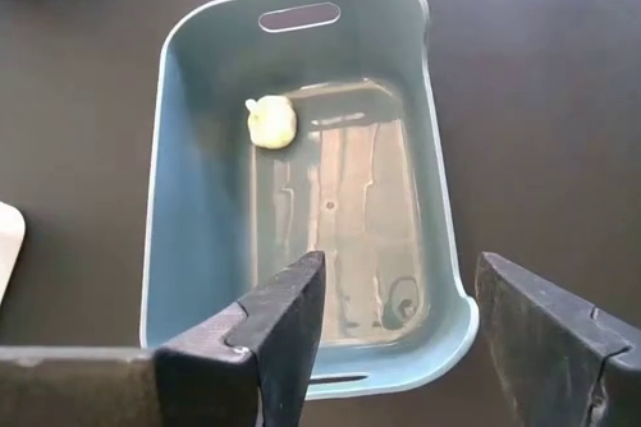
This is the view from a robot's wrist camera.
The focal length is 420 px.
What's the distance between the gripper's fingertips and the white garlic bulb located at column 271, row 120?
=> 18.4 cm
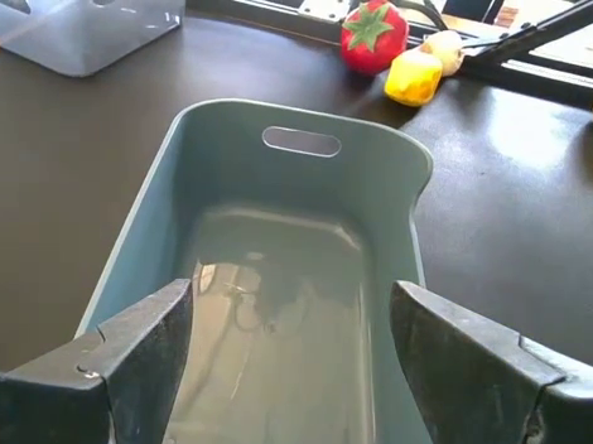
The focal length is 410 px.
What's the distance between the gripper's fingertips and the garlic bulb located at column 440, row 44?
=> 41.6 cm
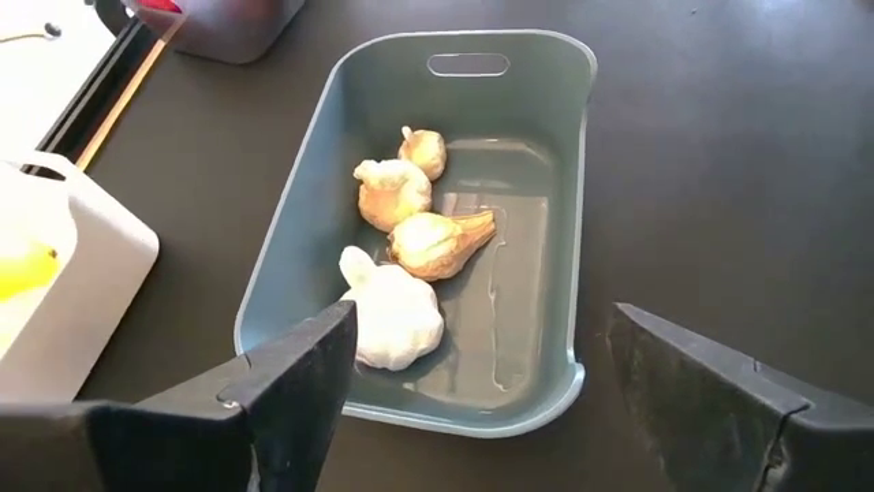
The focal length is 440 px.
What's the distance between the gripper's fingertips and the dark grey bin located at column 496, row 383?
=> 13.5 cm
